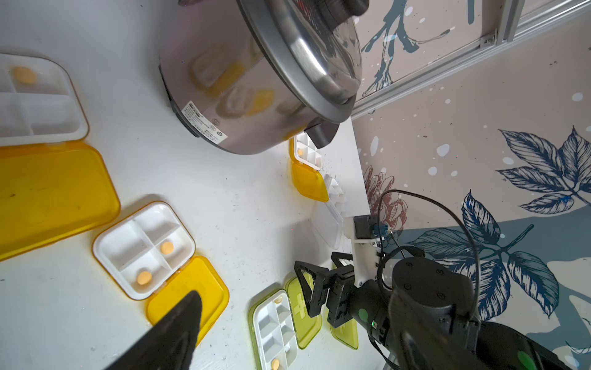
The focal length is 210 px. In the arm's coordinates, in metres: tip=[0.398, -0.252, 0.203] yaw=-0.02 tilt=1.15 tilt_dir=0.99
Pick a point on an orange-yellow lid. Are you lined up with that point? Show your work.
Orange-yellow lid: pixel (198, 276)
Where the gripper would land if lowered straight down: (156, 288)
Error right in the image ≈ 0.044 m
Error up in the image ≈ 0.010 m
Image right, in the arm's axes = (cos(yaw), sin(yaw)) = (cos(-0.02), sin(-0.02)) = (1.000, -0.020)
Image up, in the arm's axes = (-sin(yaw), cos(yaw)) = (0.020, 1.000)
Move = error right × image right + error up × image up = 0.044 × (1.000, -0.020) + 0.010 × (0.020, 1.000) = (0.044, 0.009) m
Goal = tip + move = (0.398, -0.252) + (0.044, 0.009) = (0.442, -0.243) m
Distance to move = √(0.044² + 0.009²) = 0.045 m
Lined up (within 0.02 m)? 0.045 ≥ 0.02, so no
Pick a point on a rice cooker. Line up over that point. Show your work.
Rice cooker: pixel (261, 62)
Where the gripper would land if lowered straight down: (156, 288)
Error right in the image ≈ -0.012 m (measured parallel to the ground, though from here the point appears right of the landing spot)
Error up in the image ≈ 0.152 m
Image right, in the arm's axes = (cos(yaw), sin(yaw)) = (cos(-0.02), sin(-0.02)) = (1.000, -0.020)
Image up, in the arm's axes = (-sin(yaw), cos(yaw)) = (0.020, 1.000)
Move = error right × image right + error up × image up = -0.012 × (1.000, -0.020) + 0.152 × (0.020, 1.000) = (-0.009, 0.152) m
Goal = tip + move = (0.398, -0.252) + (-0.009, 0.152) = (0.389, -0.100) m
Distance to move = √((-0.009)² + 0.152²) = 0.152 m
Lined up to begin with (within 0.02 m)? 0.152 ≥ 0.02, so no
